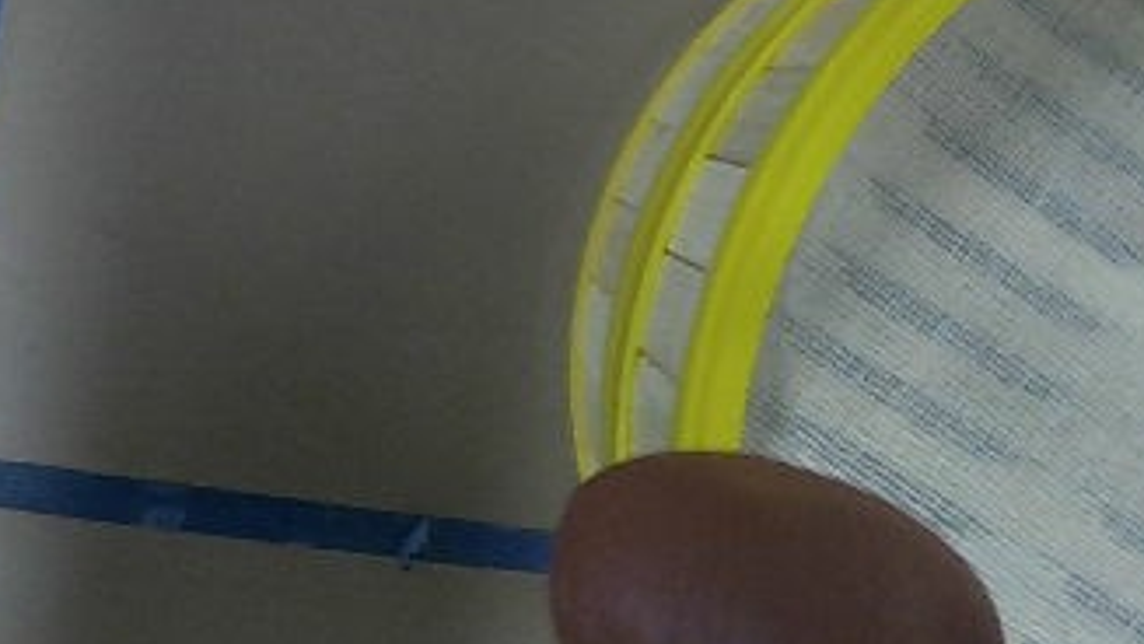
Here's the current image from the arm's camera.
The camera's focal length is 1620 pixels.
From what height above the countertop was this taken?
0.353 m

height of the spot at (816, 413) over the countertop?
0.088 m

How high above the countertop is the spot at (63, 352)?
0.000 m

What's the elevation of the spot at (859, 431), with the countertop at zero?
0.088 m

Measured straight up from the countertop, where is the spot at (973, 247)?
0.087 m

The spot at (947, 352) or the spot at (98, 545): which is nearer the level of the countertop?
the spot at (98, 545)

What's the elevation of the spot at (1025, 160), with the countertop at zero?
0.087 m

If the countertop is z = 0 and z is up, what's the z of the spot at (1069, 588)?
0.087 m

